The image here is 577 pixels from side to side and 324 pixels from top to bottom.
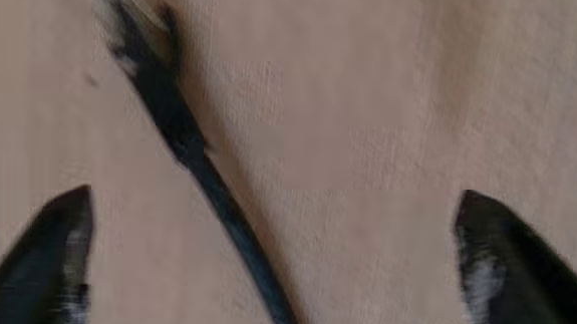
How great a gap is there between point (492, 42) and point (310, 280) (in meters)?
0.062

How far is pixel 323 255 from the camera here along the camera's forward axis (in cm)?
14.8

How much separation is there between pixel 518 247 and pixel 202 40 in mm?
77

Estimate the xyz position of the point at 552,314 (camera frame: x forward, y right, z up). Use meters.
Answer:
(0.087, 0.034, -0.020)

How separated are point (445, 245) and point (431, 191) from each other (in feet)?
0.041

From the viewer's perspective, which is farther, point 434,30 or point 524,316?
point 434,30

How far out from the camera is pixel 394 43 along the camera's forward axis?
138mm

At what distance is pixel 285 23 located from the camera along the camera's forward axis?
0.139 meters

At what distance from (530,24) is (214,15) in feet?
0.204

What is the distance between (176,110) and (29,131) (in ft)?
0.118

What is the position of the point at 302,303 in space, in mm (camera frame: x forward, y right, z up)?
(150, 3, -33)

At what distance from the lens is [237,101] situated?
0.143 meters

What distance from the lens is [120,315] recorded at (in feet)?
0.509

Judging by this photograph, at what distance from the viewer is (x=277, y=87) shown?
0.142 m

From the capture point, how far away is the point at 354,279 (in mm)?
148

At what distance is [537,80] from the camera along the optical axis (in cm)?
13.7

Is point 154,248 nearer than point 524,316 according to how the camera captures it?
No

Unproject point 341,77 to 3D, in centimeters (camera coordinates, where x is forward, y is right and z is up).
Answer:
(14.0, 1.0, 1.7)

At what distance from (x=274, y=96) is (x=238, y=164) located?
1.7 centimetres

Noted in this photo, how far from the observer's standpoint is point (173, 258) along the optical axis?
15.1 cm
